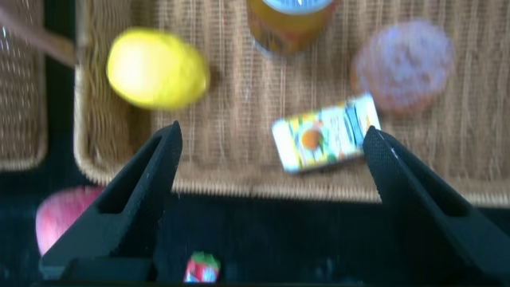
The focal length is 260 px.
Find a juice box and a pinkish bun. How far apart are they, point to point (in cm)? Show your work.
Juice box: pixel (326, 133), depth ~ 20.1 cm
Pinkish bun: pixel (405, 64), depth ~ 18.2 cm
Difference in the image plane ~ 7.0 cm
Depth difference = 20.1 - 18.2 = 1.9 cm
Distance = sqrt(difference in the image plane**2 + depth difference**2) = sqrt(7.0**2 + 1.9**2) = 7.3 cm
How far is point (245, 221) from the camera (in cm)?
25.6
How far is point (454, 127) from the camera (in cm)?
23.9
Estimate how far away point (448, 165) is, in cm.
24.1
